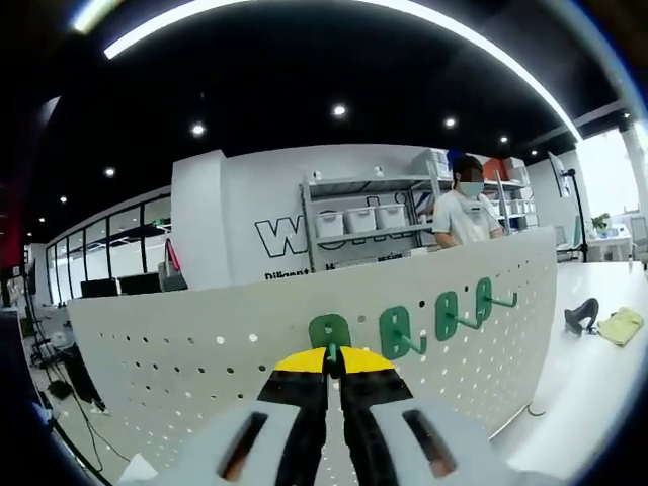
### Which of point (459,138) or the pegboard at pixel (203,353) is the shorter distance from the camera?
The pegboard at pixel (203,353) is in front.

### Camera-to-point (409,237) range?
Its depth is about 277 cm.

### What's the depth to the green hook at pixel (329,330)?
Approximately 12 cm.

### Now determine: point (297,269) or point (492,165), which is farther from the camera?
Point (492,165), by depth.

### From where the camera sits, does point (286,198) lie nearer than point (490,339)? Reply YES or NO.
NO.

